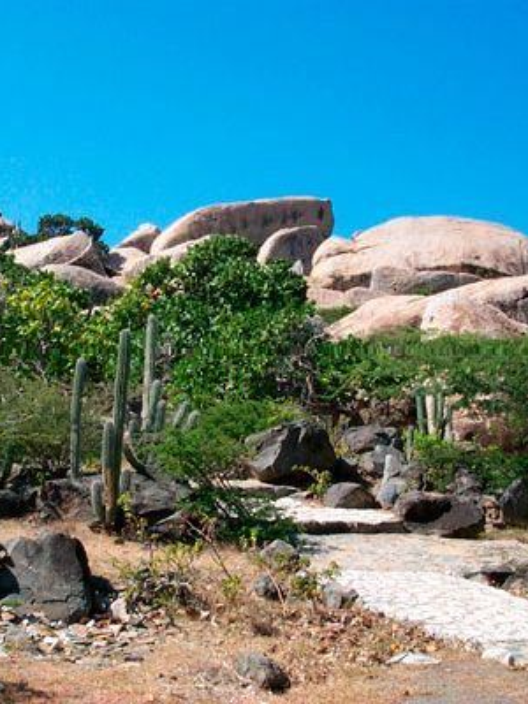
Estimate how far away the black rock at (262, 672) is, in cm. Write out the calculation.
Opposite edges: (237, 656), (289, 687)
True span ≈ 39.4 cm
Span in the image = √((289 − 237)² + (687 − 656)²) = 61 px
Focal length ≈ 1160 px
Depth = focal length × true span ÷ span in the image = 1160 × 39.4 ÷ 61 = 749.2 cm
